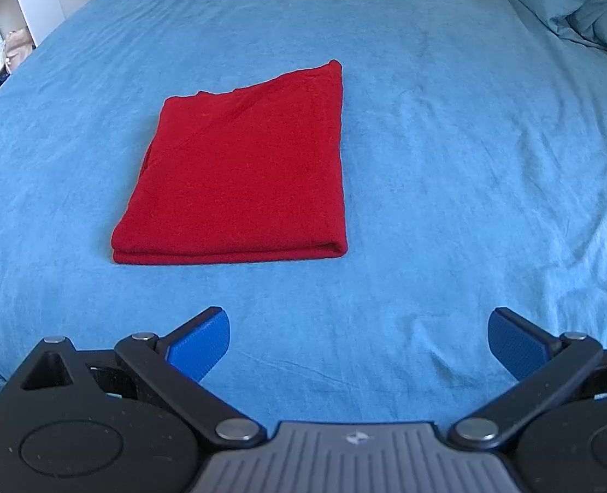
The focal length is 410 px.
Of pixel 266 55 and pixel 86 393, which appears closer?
pixel 86 393

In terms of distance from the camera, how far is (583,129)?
450 mm

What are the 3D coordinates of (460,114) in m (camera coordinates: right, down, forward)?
(0.205, -0.175, 0.488)

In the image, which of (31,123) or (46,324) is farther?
(31,123)

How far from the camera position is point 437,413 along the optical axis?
273 mm

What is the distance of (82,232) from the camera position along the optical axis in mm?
419

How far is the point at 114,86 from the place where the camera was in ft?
2.02

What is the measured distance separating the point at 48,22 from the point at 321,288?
1313 millimetres

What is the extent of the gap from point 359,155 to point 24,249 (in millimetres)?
424

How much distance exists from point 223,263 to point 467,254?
0.747 feet

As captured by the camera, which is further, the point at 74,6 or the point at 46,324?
the point at 74,6

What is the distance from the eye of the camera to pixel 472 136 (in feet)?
1.50

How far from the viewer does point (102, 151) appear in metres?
0.51

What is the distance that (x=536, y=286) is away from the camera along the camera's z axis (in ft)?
1.07

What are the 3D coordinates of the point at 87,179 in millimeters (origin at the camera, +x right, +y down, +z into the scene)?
(-285, -82, 473)

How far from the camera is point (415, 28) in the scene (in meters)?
0.66

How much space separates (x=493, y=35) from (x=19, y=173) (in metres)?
0.84

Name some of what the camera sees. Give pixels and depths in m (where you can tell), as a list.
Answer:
- red garment (241, 168)
- blue bed sheet (487, 125): 0.471 m
